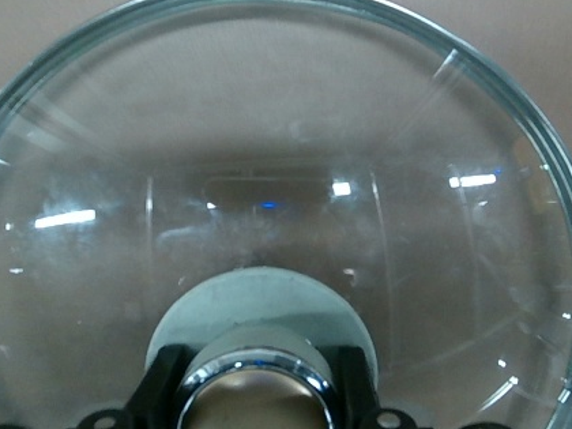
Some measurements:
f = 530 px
Q: Quick check: how far is the spot at pixel (149, 85) from the spot at pixel (495, 42)? Report lengths in centimetres. Reply in plain English.
A: About 13.2 cm apart.
Q: How far does the camera sit from the spot at pixel (424, 56)? Report lengths in centimetres. Reply in plain English.
A: Maybe 19.4 cm.
Q: I'd like the distance from the camera to the spot at pixel (149, 85). Report lengths in centimetres. Reply in plain English.
A: Somewhere near 19.7 cm.
Q: How far is the spot at pixel (67, 266) from where the picture was taken? Report lengths in centimetres. Reply in plain English.
A: The camera is 21.3 cm from the spot at pixel (67, 266).
Q: Compute the depth of the spot at pixel (8, 214) in camera coordinates. Report lengths in centimetres. Reply in plain English.
A: Depth: 20.3 cm.
Q: dist the spot at pixel (424, 56) to the spot at pixel (36, 166)? Report lengths in centimetres. Reply in plain English.
A: 15.3 cm or so.
Q: quick q: the spot at pixel (495, 42) under 25 cm from the cam? Reply YES or NO.
A: YES
